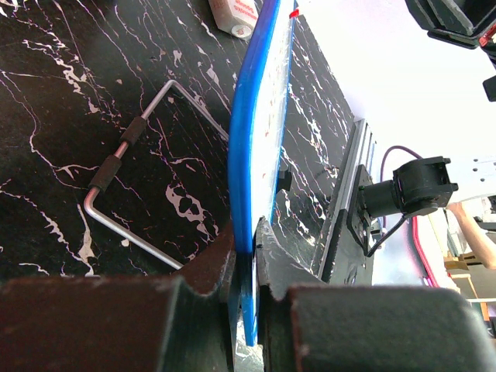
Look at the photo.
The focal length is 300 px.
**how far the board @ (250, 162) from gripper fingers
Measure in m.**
The board @ (250, 162) is 0.074 metres away.

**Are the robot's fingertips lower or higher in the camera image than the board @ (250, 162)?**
The robot's fingertips are lower in the camera image.

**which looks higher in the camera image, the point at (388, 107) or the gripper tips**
The point at (388, 107) is higher in the camera image.

